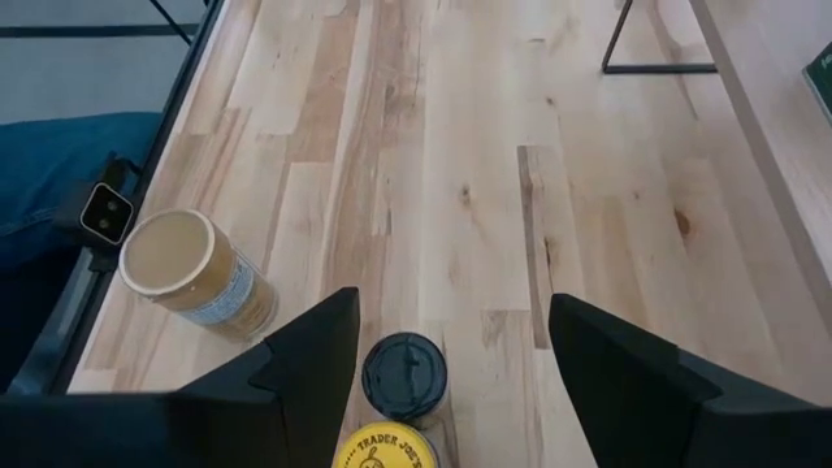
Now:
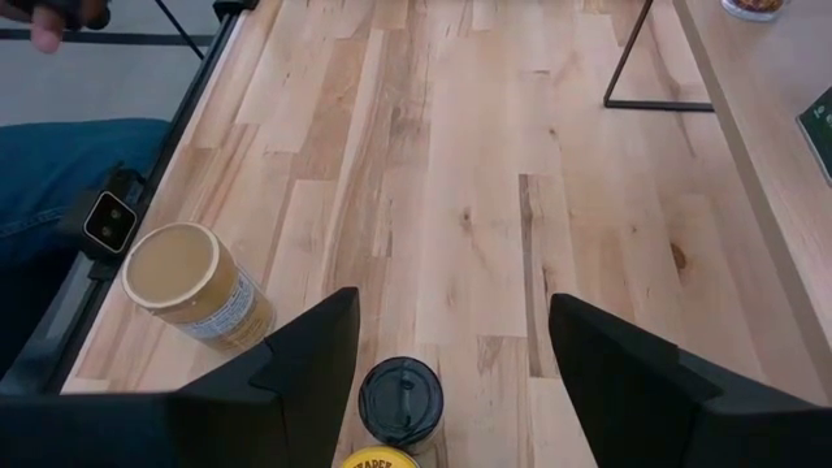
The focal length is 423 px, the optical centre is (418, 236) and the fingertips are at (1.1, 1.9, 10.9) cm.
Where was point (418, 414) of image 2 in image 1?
[422, 388]
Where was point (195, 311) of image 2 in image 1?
[195, 297]
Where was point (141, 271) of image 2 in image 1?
[138, 258]
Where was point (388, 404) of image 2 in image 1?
[392, 380]
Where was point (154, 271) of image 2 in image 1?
[151, 258]
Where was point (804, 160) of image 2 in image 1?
[810, 112]
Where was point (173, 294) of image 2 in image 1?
[171, 280]
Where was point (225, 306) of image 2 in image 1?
[225, 290]
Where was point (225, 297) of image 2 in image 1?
[224, 281]
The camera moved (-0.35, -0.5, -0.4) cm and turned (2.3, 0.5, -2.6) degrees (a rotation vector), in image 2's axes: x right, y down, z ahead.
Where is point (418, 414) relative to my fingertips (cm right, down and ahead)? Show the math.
Match in image 1: (422, 388)
Lens distortion: small
With the camera's turn undone = (422, 388) rotated by (-2.3, -0.5, 2.6) degrees = (411, 407)
Disparity in x = 411 − 418 = -7 px, too small to triangulate
Depth by eye ≈ 21.3 cm
Right of the camera = (x − centre x) × depth ÷ focal length = (418 − 418) × 21.3 ÷ 423 = 0.0 cm
Down from the camera = (y − centre y) × depth ÷ focal length = (414 − 236) × 21.3 ÷ 423 = 9.0 cm
From the fingertips = (right, down, depth) − fingertips = (0.0, 9.0, 21.3) − (1.1, 1.9, 10.9) = (-1.1, 7.1, 10.4) cm
Would closing now pinch that exact spot? no
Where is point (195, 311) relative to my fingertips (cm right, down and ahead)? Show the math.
Match in image 1: (195, 297)
Lens distortion: small
With the camera's turn undone = (195, 297) rotated by (-2.3, -0.5, 2.6) degrees = (186, 304)
Disparity in x = 186 − 195 = -9 px, too small to triangulate
Depth by eye ≈ 25.5 cm
Right of the camera ≈ -13.6 cm
Down from the camera ≈ 4.6 cm
From the fingertips = (right, down, depth) − fingertips = (-13.6, 4.6, 25.5) − (1.1, 1.9, 10.9) = (-14.7, 2.7, 14.6) cm
Would closing now pinch that exact spot? no
